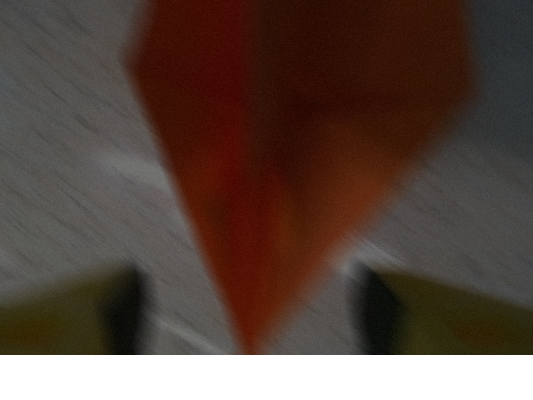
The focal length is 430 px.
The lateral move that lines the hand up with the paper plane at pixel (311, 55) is 17 mm right.
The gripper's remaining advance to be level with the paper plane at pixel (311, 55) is 50 mm.
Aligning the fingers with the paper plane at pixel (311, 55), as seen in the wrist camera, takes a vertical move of 36 mm up.
